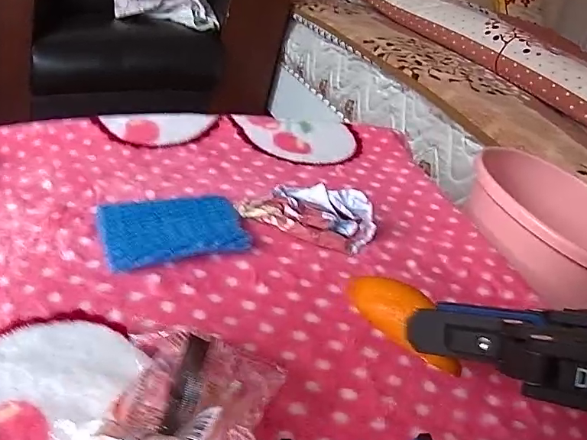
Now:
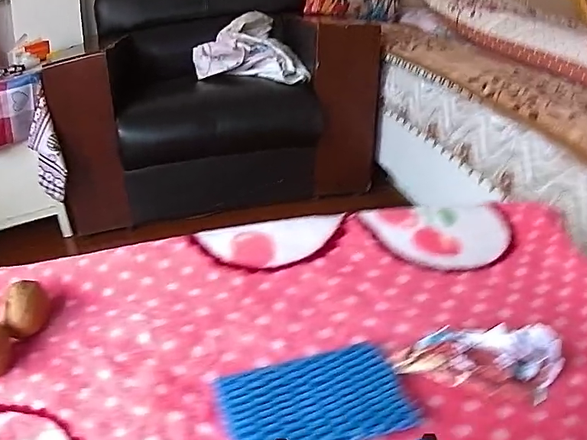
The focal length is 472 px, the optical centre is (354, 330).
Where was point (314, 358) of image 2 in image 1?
[175, 201]
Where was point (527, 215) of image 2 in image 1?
[374, 135]
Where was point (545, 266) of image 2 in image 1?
[383, 170]
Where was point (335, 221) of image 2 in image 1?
[211, 119]
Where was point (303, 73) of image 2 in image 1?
[213, 22]
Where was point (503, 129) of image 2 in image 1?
[386, 87]
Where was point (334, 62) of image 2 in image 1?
[244, 14]
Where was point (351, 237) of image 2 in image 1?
[222, 131]
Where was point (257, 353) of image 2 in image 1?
[133, 197]
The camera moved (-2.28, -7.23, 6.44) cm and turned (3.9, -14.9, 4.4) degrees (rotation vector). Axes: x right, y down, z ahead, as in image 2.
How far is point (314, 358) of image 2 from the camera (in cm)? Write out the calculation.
Same point in image 1: (175, 201)
Lens distortion: too large to triangulate
Depth by eye ≈ 23.9 cm
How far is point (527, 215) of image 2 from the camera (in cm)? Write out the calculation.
Same point in image 1: (374, 135)
Lens distortion: too large to triangulate
Depth by eye ≈ 36.4 cm
